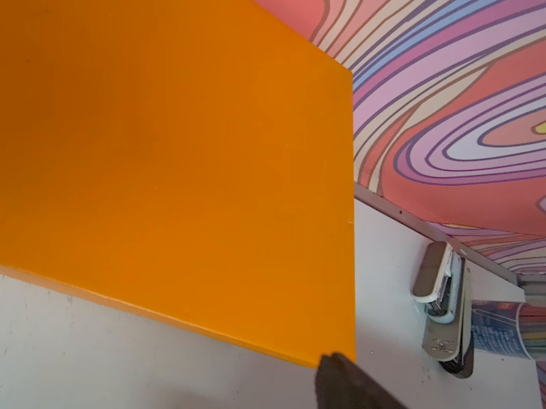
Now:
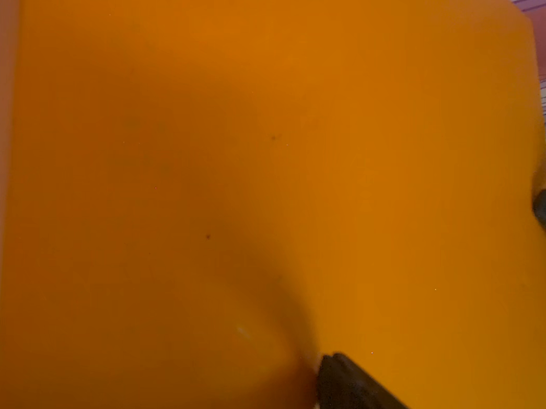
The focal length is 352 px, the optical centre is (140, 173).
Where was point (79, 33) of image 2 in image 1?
[230, 158]
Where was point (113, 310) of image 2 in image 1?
[230, 238]
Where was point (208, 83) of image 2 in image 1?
[266, 180]
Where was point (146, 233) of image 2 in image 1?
[242, 220]
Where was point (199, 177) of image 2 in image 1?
[260, 209]
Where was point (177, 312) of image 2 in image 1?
[249, 248]
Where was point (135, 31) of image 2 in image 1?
[245, 160]
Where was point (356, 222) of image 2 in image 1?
[323, 249]
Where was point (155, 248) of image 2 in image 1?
[244, 226]
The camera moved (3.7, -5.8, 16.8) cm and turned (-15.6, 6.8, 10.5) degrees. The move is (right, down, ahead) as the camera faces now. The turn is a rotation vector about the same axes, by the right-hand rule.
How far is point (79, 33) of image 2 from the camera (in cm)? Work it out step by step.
Match in image 1: (230, 158)
Lens distortion: small, but non-square pixels can throw off triangulation
Depth by eye ≈ 7.1 cm
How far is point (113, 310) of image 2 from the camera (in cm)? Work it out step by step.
Match in image 1: (230, 238)
Lens distortion: small, but non-square pixels can throw off triangulation
Depth by eye ≈ 7.0 cm
